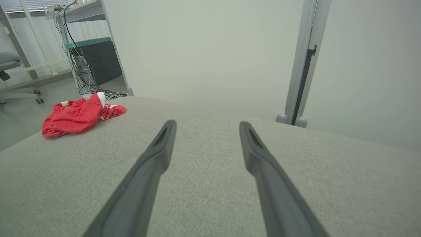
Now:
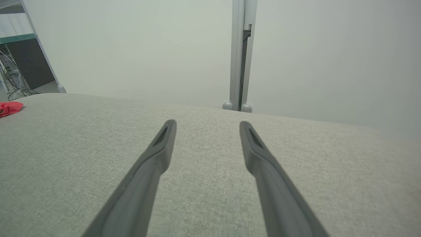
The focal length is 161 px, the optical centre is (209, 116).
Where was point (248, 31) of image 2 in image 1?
[313, 50]
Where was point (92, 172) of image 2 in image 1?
[212, 170]
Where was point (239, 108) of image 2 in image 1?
[293, 121]
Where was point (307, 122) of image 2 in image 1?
[375, 145]
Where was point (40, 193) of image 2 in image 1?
[182, 181]
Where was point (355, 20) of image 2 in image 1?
out of view
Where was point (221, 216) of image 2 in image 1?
[321, 214]
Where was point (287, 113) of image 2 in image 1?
[344, 129]
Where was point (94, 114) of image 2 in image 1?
[187, 121]
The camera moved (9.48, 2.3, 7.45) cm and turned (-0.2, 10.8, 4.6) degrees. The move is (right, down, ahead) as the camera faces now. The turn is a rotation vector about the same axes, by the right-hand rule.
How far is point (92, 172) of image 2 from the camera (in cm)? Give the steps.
Match in image 1: (212, 170)
Lens distortion: small
Corrected for the turn = (212, 170) rotated by (0.2, -10.8, -4.6) degrees = (186, 171)
Parallax in x = 186 - 92 = 94 px
Pixels from centre = 186 - 209 = -23 px
Depth = (focal length * move right - pixels from centre * move ahead) / parallax = (161 * 9.48 - (-23) * 7.45) / 94 = (1526.28 - (-171.35)) / 94 = 1697.63 / 94 = 18.1 cm
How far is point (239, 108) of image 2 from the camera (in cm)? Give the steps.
Match in image 1: (293, 121)
Lens distortion: small
Corrected for the turn = (293, 121) rotated by (0.2, -10.8, -4.6) degrees = (258, 115)
Parallax in x = 258 - 239 = 19 px
Pixels from centre = 258 - 209 = 49 px
Depth = (focal length * move right - pixels from centre * move ahead) / parallax = (161 * 9.48 - 49 * 7.45) / 19 = (1526.28 - 365.05) / 19 = 1161.23 / 19 = 61.1 cm
